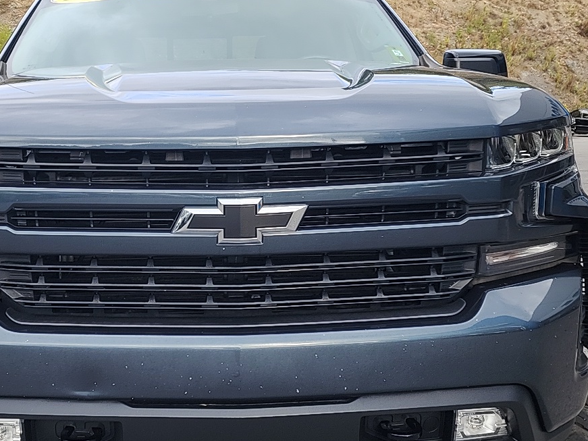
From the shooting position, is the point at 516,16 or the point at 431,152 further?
the point at 516,16

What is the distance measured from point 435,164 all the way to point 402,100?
187 mm

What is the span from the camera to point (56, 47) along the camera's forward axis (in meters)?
3.35

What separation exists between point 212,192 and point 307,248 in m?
0.25

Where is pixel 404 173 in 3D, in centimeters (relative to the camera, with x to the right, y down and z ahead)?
(25, -11, 213)

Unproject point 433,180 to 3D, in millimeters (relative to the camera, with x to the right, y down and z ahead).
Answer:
(316, -92, 2134)

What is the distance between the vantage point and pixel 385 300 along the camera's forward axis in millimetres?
2149

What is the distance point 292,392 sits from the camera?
201cm

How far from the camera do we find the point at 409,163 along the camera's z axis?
213cm

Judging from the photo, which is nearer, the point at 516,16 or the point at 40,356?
the point at 40,356

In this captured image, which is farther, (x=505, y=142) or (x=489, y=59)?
(x=489, y=59)

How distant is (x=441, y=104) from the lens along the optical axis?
7.31 feet

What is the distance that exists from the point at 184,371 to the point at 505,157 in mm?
905

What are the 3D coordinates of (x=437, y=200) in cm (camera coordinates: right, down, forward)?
(33, -5, 214)

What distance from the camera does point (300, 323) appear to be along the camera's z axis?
82.0 inches

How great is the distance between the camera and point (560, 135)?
235 cm

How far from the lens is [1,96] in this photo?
230cm

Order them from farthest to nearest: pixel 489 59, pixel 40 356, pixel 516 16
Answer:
pixel 516 16, pixel 489 59, pixel 40 356

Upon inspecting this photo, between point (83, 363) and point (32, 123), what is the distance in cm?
57

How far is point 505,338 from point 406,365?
0.24 meters

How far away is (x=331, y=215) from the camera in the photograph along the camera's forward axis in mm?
2091

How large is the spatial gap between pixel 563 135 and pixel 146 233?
1084mm

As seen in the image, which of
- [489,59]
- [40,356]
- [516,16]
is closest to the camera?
[40,356]
